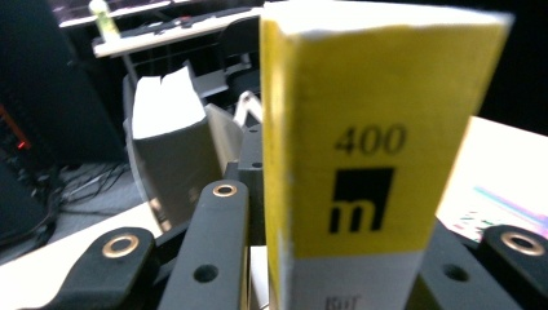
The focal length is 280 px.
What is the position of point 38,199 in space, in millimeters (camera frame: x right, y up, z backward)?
(-1112, -209, -1311)

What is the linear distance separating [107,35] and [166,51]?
50.9 centimetres

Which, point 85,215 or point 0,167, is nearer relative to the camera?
point 0,167

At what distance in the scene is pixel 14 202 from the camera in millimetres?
1213

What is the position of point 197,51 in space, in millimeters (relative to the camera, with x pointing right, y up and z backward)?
(-518, 702, -1883)

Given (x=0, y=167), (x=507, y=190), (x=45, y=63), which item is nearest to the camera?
(x=507, y=190)

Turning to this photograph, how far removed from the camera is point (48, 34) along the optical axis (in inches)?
49.09

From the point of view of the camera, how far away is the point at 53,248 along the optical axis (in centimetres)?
37.9

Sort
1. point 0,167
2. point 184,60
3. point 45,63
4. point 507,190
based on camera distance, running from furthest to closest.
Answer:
point 184,60 → point 45,63 → point 0,167 → point 507,190

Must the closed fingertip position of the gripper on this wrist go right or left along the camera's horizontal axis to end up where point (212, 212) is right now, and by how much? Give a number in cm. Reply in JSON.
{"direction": "left", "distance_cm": 2.5}

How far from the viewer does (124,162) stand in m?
1.647

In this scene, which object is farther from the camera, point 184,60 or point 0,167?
point 184,60

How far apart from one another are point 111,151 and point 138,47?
0.655 metres

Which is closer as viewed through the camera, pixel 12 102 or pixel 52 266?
pixel 52 266

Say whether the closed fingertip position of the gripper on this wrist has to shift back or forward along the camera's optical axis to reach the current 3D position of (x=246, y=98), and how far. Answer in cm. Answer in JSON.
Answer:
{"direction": "forward", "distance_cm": 22.5}

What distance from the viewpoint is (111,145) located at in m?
1.576

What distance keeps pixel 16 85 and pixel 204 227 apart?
1933mm

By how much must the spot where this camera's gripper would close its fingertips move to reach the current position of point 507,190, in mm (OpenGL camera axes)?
(284, -43, -239)

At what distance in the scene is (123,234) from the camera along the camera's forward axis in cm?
6.2

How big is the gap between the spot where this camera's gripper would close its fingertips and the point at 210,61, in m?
2.011

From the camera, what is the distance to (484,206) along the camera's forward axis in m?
0.335

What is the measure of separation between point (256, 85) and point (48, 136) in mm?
1235

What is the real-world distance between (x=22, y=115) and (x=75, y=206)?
22.86 inches

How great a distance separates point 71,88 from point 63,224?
0.678 meters

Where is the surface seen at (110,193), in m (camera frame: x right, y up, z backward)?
(-0.916, -0.212, -1.563)

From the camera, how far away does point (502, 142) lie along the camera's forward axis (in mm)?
433

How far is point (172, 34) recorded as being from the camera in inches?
54.64
